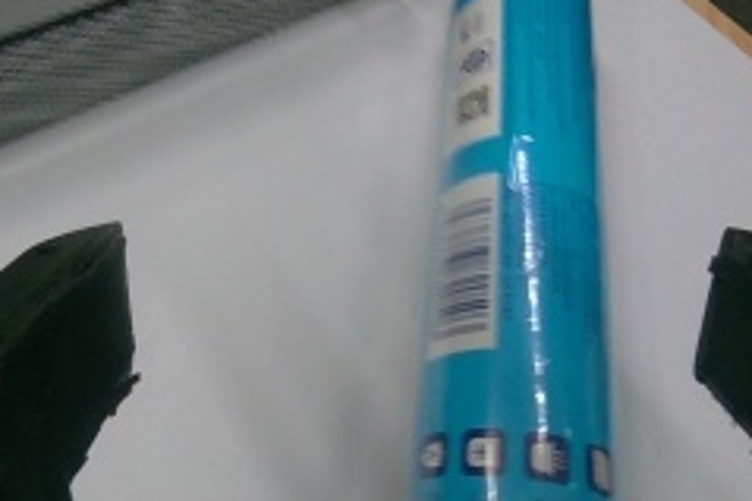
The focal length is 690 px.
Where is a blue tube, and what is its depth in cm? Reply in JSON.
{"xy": [514, 266], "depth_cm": 20.4}
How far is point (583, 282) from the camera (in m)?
0.204
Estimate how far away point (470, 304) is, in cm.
20.4
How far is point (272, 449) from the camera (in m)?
0.227
